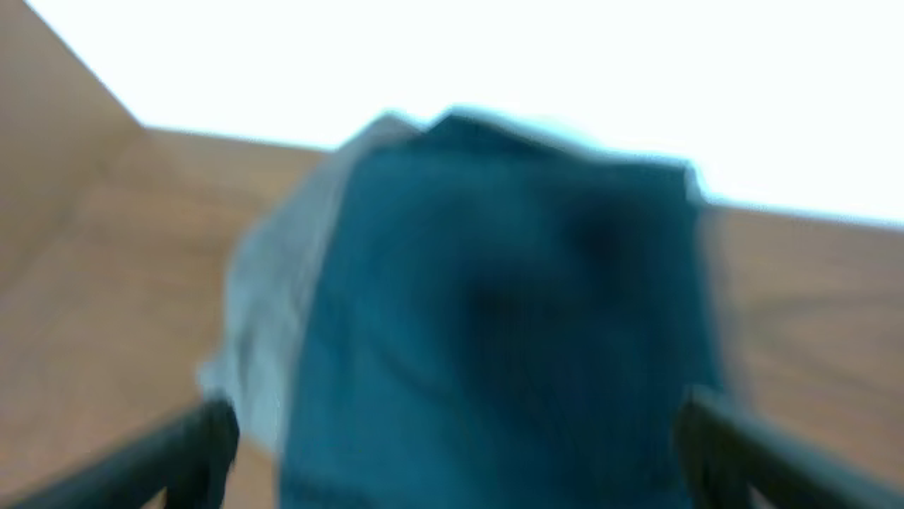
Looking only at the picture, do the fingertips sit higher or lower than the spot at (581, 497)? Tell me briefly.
The fingertips are higher in the picture.

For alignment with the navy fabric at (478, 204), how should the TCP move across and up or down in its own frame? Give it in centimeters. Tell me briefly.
Go 1.8 centimeters right and 5.1 centimeters down.

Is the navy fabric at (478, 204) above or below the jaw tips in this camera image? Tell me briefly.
The navy fabric at (478, 204) appears above the jaw tips in the camera image.

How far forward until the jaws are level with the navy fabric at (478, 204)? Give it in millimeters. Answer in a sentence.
Along the gripper's pointing direction, the navy fabric at (478, 204) lies ahead of the fingertips by 272 millimeters.

